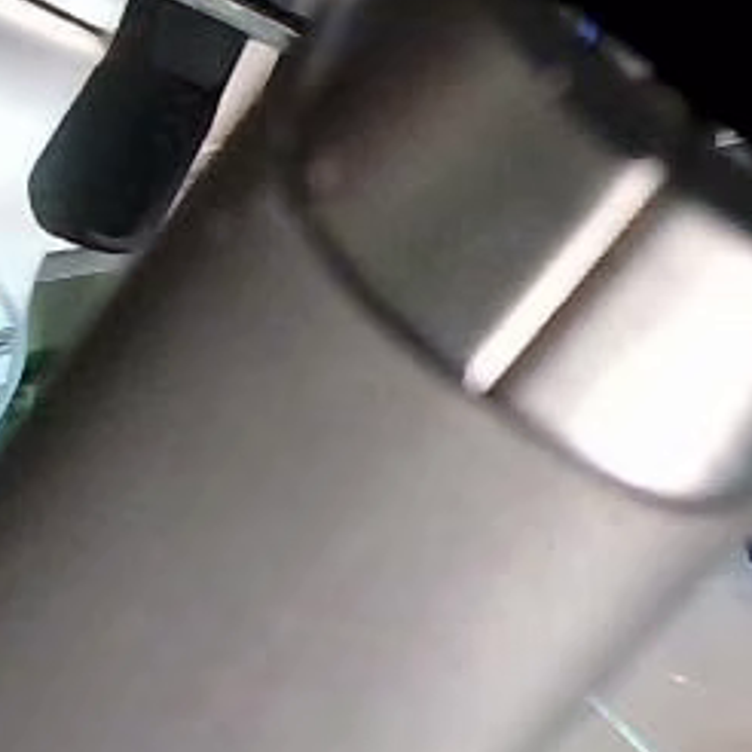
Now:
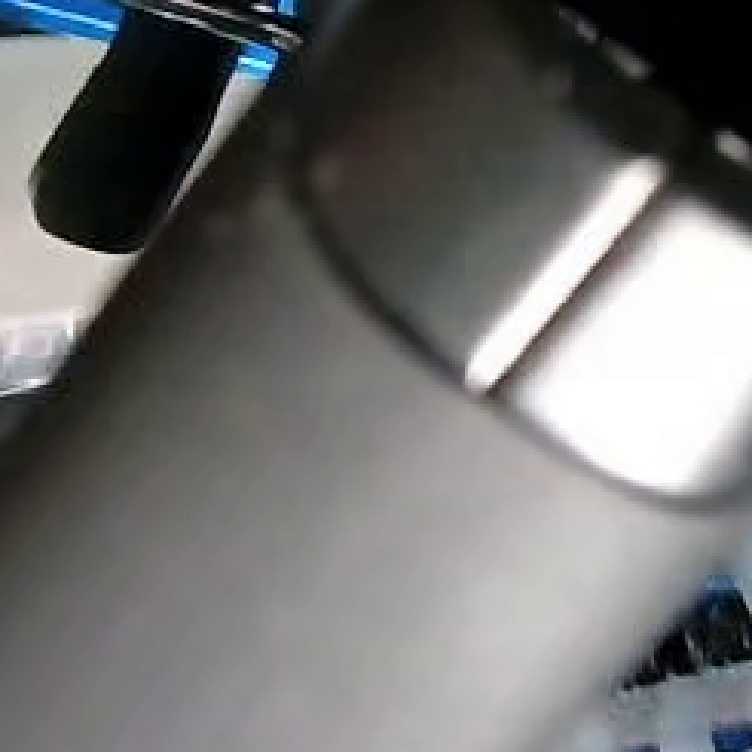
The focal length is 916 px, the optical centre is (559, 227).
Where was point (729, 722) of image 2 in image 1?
out of view
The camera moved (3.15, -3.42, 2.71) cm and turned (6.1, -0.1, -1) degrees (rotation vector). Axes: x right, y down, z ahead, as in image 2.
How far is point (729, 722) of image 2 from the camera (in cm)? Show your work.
Same point in image 1: out of view, so can't triangulate
Depth ≈ 63.6 cm
